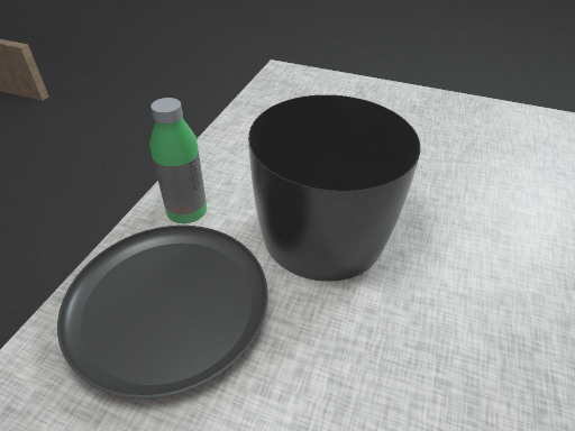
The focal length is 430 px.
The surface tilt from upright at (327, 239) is 4°.
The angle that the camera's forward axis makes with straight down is 46°.
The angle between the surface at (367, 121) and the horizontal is 89°.
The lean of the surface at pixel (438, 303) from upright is 90°.
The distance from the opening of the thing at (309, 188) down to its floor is 133 millimetres.
